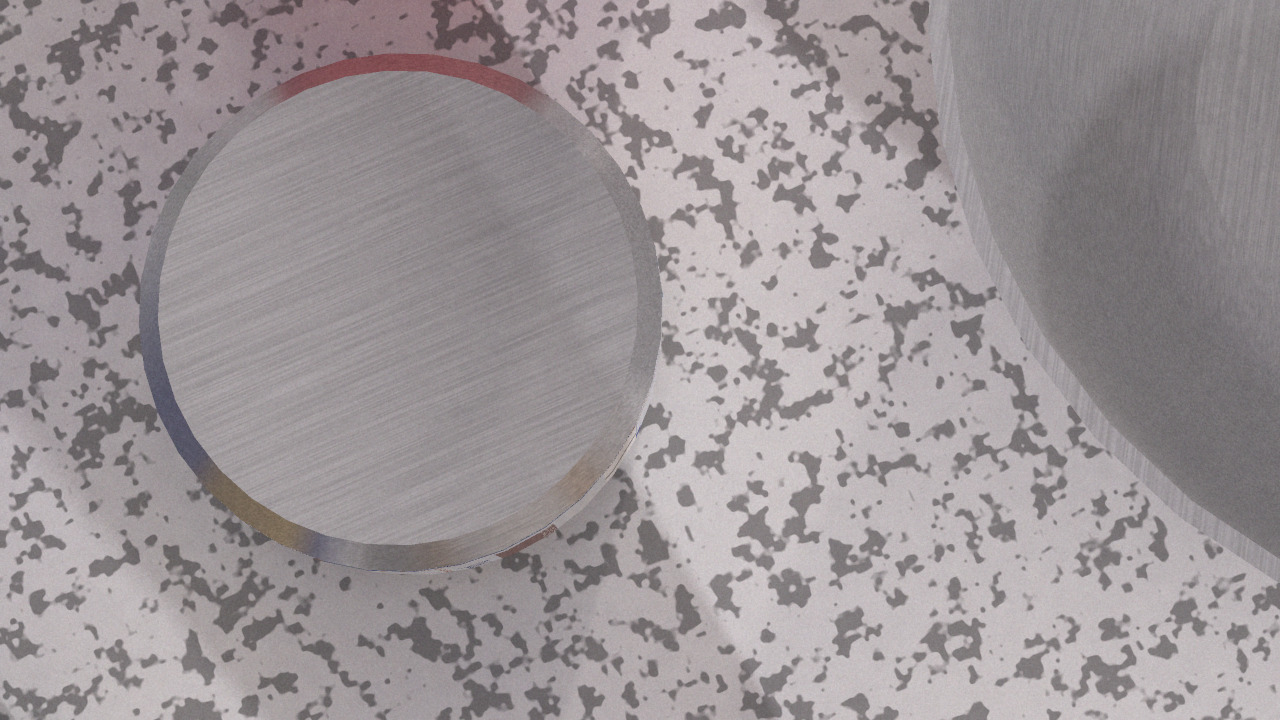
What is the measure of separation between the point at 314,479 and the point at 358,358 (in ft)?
0.07

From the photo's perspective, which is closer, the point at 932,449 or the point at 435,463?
the point at 435,463

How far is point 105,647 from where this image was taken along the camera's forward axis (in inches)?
14.27

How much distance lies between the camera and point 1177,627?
0.36 meters

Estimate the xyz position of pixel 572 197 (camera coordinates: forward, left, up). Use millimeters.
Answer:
(336, 11, 26)

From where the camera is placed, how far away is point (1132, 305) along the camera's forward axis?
1.156 ft

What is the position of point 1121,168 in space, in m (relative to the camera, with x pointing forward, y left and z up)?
(0.364, -0.084, 0.033)

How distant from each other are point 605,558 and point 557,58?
0.09m

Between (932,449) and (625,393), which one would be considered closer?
(625,393)

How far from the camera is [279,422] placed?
332 millimetres

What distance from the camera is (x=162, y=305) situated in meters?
0.33

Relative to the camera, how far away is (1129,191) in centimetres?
36.3

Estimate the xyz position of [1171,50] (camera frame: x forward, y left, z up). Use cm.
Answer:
(37.0, -9.4, 5.5)

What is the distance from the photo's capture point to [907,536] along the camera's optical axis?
0.36 meters

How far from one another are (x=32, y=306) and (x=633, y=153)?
0.361ft

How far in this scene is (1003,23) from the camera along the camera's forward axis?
34.2 centimetres

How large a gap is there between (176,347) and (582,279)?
66 mm

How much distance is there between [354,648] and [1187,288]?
6.21 inches

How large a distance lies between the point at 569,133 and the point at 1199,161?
11.4cm

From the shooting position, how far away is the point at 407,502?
0.33 m

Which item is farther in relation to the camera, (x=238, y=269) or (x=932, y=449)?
(x=932, y=449)
